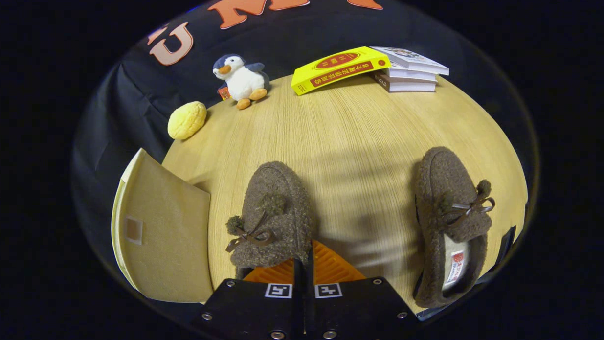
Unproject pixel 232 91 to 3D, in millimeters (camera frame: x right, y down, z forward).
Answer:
(-214, -280, 405)

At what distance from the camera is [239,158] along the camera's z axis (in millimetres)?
308

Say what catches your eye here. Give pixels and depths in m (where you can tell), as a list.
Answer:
- wooden table (357,126): 0.267 m
- beige fabric storage box (164,229)
- yellow bun-shaped toy (187,120): 0.418 m
- yellow book (340,68): 0.302 m
- plush penguin (240,80): 0.380 m

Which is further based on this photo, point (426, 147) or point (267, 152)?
point (267, 152)

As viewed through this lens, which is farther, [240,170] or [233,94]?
[233,94]

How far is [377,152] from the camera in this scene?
22.6cm

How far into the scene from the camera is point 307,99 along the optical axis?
363 millimetres

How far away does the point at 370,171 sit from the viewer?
212 millimetres

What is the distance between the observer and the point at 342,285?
6.1 cm

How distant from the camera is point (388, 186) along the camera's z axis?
193 mm

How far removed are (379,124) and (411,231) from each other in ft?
0.688

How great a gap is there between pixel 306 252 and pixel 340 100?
34.2cm

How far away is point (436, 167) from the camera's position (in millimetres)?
128

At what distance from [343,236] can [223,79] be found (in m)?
0.551

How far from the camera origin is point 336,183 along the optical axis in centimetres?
21.8

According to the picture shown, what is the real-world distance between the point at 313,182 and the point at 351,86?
31.8 cm

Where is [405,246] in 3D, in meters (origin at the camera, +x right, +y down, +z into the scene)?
(0.123, 0.102, 0.140)
